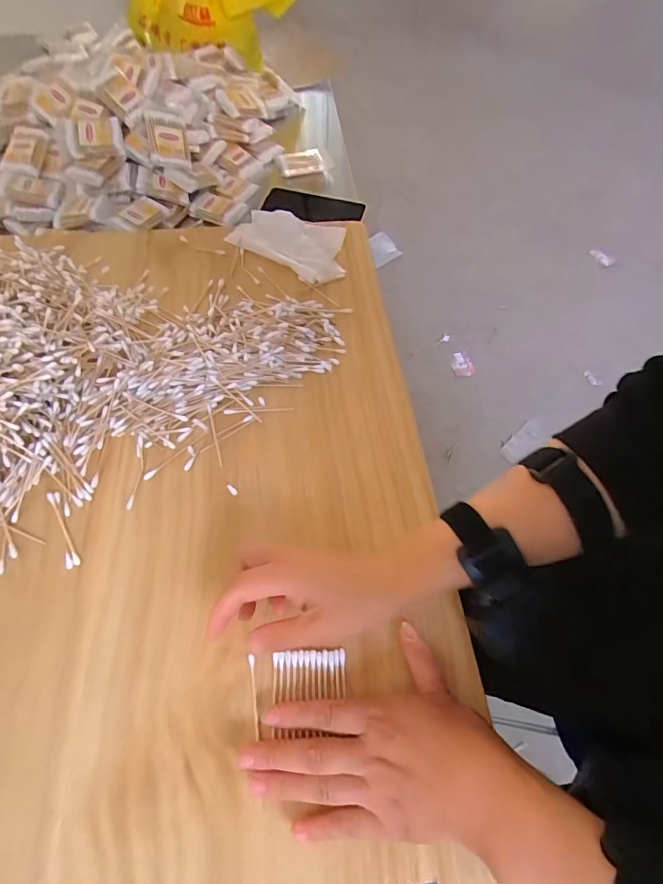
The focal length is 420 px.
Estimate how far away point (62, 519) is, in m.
0.351
